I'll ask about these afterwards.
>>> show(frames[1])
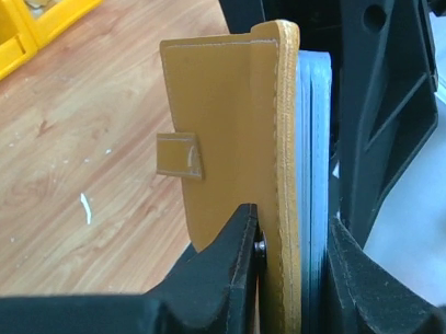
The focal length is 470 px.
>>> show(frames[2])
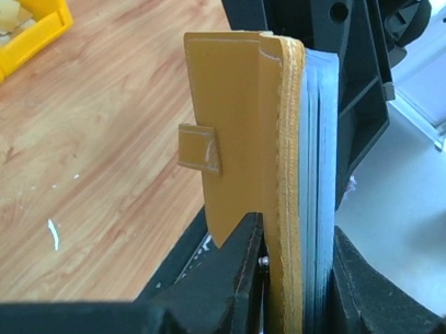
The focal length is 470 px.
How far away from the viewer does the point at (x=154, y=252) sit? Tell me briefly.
Close to 0.558 m.
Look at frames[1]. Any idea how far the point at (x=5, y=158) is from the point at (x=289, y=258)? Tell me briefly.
I'd say 0.461 m.
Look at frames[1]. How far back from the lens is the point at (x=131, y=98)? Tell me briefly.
Roughly 0.584 m from the viewpoint.
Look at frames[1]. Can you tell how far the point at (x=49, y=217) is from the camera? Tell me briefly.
The camera is 0.499 m from the point at (x=49, y=217).
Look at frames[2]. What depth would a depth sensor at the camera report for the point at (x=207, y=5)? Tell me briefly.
Approximately 0.753 m.
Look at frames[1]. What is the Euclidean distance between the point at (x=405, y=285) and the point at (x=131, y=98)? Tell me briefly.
Somewhere around 0.539 m.
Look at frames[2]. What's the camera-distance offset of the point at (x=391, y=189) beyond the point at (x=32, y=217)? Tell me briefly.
Close to 0.253 m.
